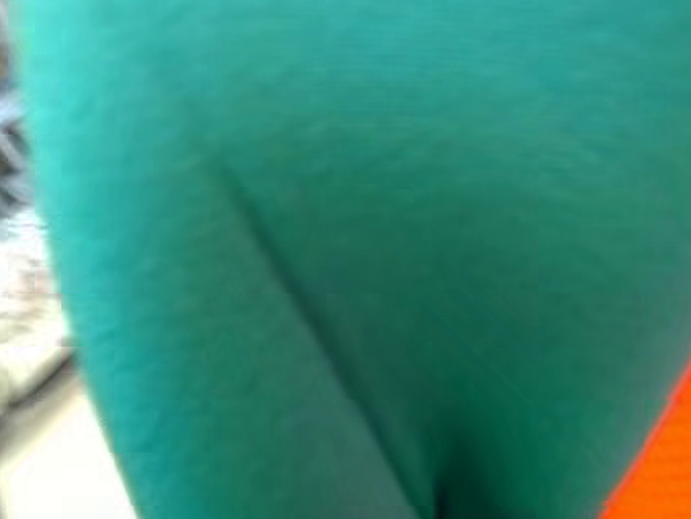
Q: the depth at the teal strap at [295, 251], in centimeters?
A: It's 5.6cm away.
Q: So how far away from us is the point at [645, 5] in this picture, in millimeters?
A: Roughly 53mm.
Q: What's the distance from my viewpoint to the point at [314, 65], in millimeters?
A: Approximately 53mm.
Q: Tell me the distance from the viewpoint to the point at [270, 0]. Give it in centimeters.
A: Around 5.2cm.
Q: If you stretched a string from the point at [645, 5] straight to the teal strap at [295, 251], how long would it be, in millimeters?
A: I get 34mm.
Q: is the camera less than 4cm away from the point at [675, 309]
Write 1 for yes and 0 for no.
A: 0
